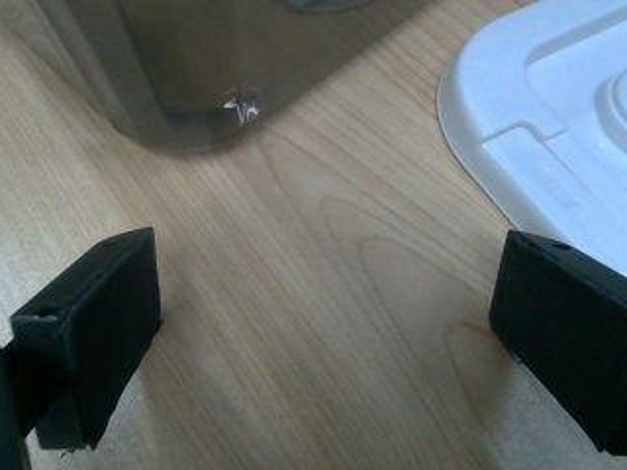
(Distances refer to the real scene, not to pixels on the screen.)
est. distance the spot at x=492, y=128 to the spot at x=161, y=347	0.101 m
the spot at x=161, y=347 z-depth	0.096 m
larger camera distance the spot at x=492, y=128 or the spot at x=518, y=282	the spot at x=492, y=128
